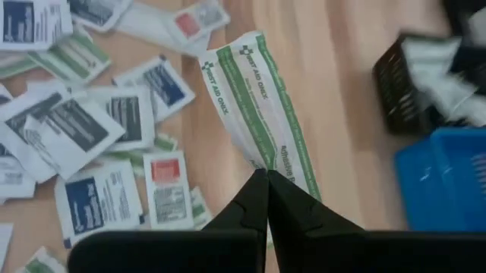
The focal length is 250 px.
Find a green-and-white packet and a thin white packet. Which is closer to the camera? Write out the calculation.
Green-and-white packet: pixel (245, 84), depth ≈ 11.6 cm
Thin white packet: pixel (99, 205), depth ≈ 17.7 cm
Compare the depths: 11.6 < 17.7
Answer: green-and-white packet
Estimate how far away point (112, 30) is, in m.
0.212
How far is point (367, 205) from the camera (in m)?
0.252
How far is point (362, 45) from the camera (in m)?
0.309
